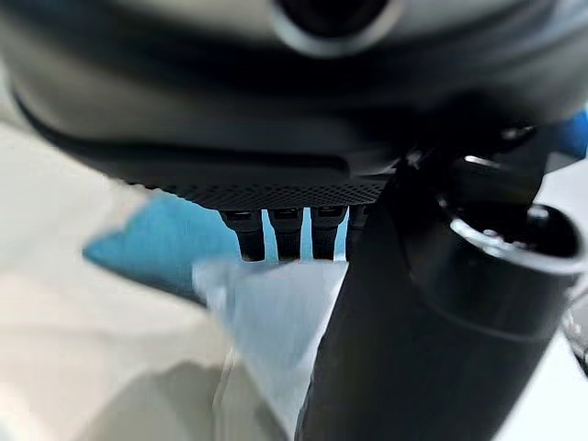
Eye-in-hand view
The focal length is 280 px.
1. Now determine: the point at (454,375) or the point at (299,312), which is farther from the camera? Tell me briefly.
Looks like the point at (299,312).
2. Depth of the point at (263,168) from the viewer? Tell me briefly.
About 2.5 in from the camera.
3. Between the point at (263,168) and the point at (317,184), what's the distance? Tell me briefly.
About 0.7 in, straight-line.
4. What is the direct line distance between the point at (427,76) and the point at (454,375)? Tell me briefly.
~2.3 in
